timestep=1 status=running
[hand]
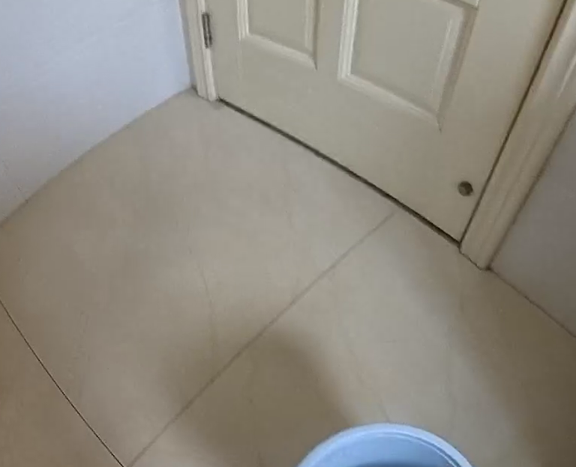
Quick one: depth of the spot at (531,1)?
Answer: 54.3 centimetres
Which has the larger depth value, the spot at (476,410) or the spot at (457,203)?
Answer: the spot at (457,203)
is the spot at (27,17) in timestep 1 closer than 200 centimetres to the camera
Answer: yes
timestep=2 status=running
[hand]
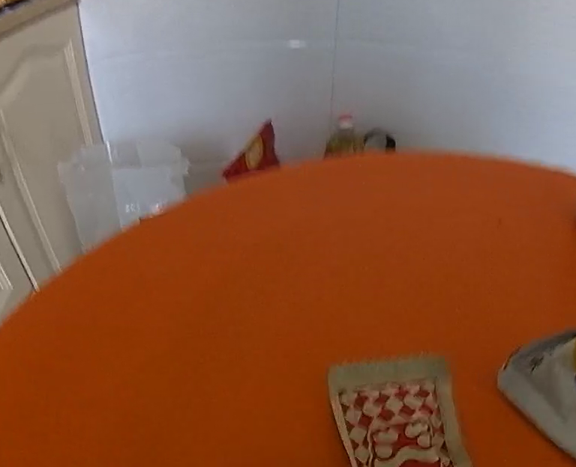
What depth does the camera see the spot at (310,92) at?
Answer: 104.1 centimetres
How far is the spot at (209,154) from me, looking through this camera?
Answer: 117.3 centimetres
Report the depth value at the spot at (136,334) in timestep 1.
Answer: 87.3 centimetres
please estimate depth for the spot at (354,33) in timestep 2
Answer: 93.9 centimetres
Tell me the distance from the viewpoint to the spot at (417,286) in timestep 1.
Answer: 94.7 centimetres
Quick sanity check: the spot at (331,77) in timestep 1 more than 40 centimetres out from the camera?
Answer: yes
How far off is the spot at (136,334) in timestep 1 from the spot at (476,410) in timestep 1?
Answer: 67.7 centimetres
